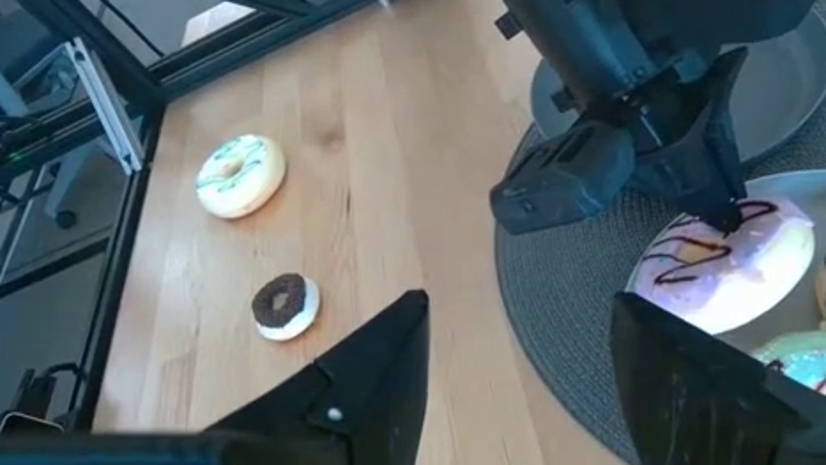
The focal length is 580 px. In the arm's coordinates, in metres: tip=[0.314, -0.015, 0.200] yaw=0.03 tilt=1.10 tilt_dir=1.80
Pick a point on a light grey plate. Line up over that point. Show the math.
Light grey plate: at (784, 80)
Spot straight below the gripper: below the picture
Offset right in the picture ~ 0.133 m
Offset up in the picture ~ 0.261 m
Picture right, in the arm's axes = (cos(yaw), sin(yaw)) = (cos(0.03), sin(0.03)) = (1.000, 0.030)
Picture up, in the arm's axes = (-sin(yaw), cos(yaw)) = (-0.030, 1.000)
Move = offset right * picture right + offset up * picture up = 0.133 * (1.000, 0.030) + 0.261 * (-0.030, 1.000) = (0.125, 0.265) m
Target = tip + move = (0.314, -0.015) + (0.125, 0.265) = (0.439, 0.250) m
Distance to move = sqrt(0.125**2 + 0.265**2) = 0.293 m
Lined up before moving (within 0.02 m)? 0.293 >= 0.02, so no
